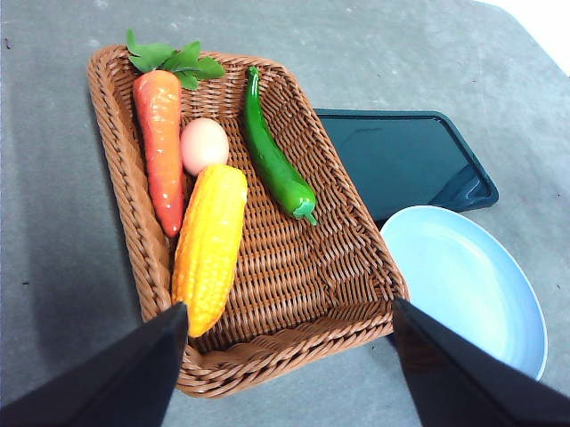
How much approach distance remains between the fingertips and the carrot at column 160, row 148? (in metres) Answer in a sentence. The forward distance from the fingertips along the tool axis to the carrot at column 160, row 148 is 0.22 m.
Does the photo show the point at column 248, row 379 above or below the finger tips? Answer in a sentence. The point at column 248, row 379 appears below the finger tips in the photo.
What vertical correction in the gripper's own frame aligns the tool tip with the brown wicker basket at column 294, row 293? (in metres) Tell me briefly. It's 0.12 m down.
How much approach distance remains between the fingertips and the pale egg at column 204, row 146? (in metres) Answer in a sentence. The forward distance from the fingertips along the tool axis to the pale egg at column 204, row 146 is 0.24 m.
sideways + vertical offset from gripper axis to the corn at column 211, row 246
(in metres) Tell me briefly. Move the gripper 0.06 m left and 0.05 m down.
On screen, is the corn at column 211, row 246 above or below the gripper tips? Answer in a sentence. In the photo, the corn at column 211, row 246 is above the gripper tips.
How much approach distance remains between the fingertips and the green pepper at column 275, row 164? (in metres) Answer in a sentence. The forward distance from the fingertips along the tool axis to the green pepper at column 275, row 164 is 0.27 m.
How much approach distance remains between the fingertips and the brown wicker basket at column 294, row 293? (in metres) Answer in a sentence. The forward distance from the fingertips along the tool axis to the brown wicker basket at column 294, row 293 is 0.20 m.
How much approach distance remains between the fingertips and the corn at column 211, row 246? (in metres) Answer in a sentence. The forward distance from the fingertips along the tool axis to the corn at column 211, row 246 is 0.16 m.
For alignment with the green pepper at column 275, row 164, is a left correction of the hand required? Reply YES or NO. YES.
